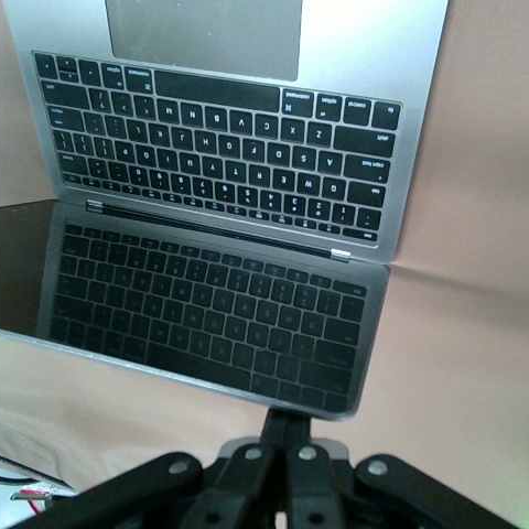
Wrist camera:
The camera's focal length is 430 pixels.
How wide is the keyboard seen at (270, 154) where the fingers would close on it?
That'd be about 10.2 cm.
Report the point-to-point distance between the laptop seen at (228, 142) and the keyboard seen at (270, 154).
My estimate is 3.3 cm.
